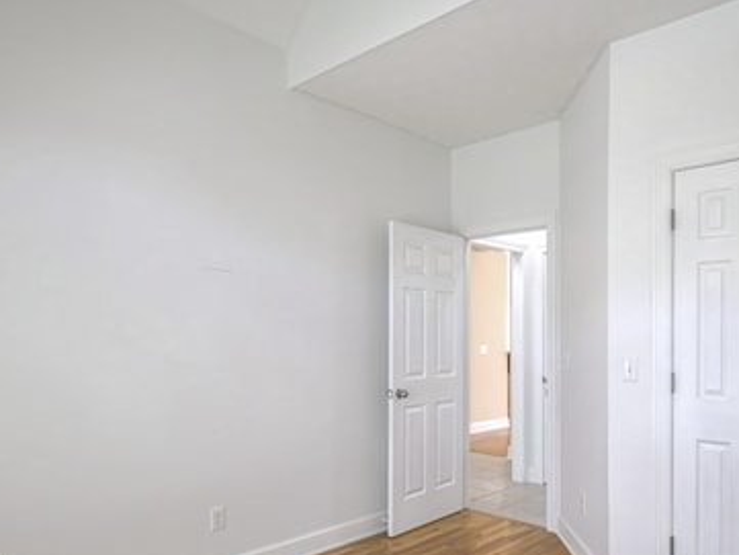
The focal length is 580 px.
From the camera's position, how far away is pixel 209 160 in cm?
338

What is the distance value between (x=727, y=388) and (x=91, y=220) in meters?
3.01

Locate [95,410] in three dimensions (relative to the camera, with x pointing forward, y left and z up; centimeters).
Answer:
(288, 126, -64)

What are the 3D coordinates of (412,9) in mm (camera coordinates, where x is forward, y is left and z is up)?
(2926, -232, 1280)

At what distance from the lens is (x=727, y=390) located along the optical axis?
230 centimetres

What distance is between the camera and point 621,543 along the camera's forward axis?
257 centimetres

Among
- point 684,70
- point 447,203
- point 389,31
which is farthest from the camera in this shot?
point 447,203

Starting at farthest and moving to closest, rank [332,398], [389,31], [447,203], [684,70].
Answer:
[447,203] → [332,398] → [389,31] → [684,70]

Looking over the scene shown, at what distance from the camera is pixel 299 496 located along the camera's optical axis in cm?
353

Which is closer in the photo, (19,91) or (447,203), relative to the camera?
(19,91)

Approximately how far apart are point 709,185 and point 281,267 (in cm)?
237

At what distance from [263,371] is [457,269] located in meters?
1.69

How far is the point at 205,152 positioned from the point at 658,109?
235cm

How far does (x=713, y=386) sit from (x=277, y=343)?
239 cm

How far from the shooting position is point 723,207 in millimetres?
2399

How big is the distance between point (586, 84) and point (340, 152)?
1.60m

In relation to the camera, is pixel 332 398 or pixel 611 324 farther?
pixel 332 398

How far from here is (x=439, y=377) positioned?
4135 millimetres

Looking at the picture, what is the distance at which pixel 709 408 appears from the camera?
2.35 meters

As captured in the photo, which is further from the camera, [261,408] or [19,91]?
[261,408]

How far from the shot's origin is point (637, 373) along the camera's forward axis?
260cm

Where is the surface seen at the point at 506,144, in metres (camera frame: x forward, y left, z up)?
(4.26, -1.03, 0.97)

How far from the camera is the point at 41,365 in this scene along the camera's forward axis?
276 centimetres
